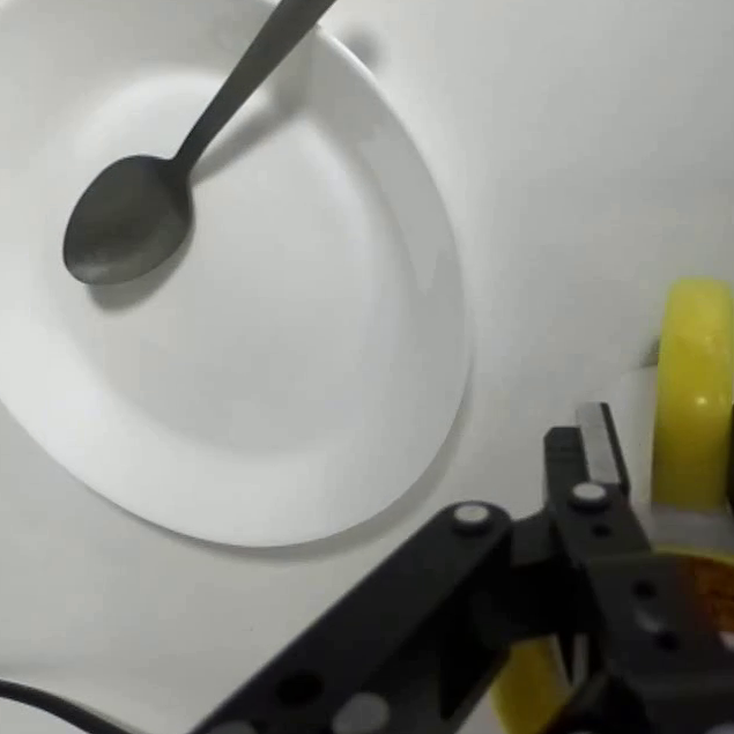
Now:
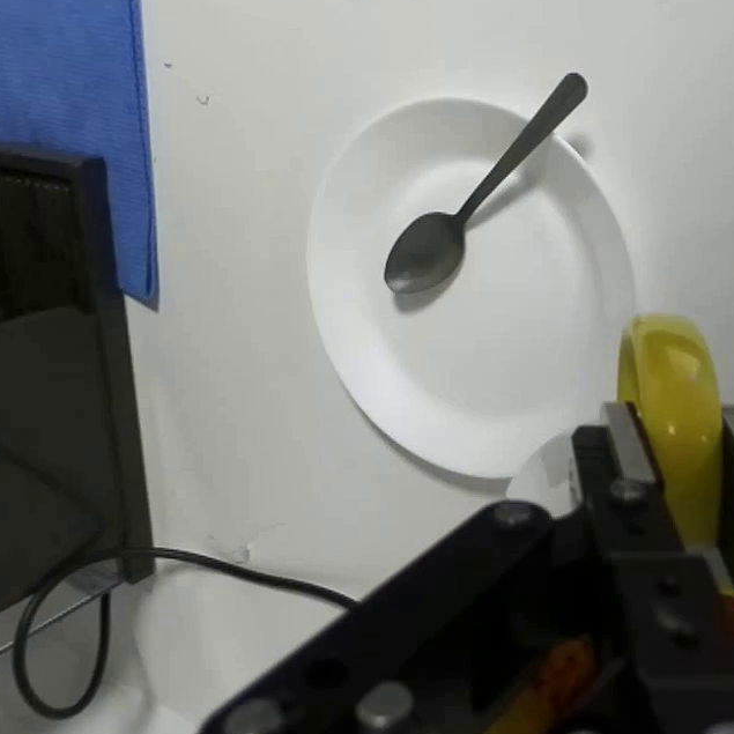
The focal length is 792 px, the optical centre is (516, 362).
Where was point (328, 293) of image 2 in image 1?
out of view
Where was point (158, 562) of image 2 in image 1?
out of view
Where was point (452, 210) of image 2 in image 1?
[166, 153]
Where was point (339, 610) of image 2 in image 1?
[57, 713]
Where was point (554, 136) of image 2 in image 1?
[320, 32]
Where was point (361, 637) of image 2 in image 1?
on the gripper
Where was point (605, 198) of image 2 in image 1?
[408, 134]
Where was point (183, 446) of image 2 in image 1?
out of view
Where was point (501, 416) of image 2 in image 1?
[269, 451]
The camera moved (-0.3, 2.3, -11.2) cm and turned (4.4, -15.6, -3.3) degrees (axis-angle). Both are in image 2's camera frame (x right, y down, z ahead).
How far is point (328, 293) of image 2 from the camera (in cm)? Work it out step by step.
Match in image 1: out of view, so can't triangulate
Estimated depth ≈ 42.2 cm
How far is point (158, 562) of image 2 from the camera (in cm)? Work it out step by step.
Match in image 1: out of view, so can't triangulate
Estimated depth ≈ 60.1 cm
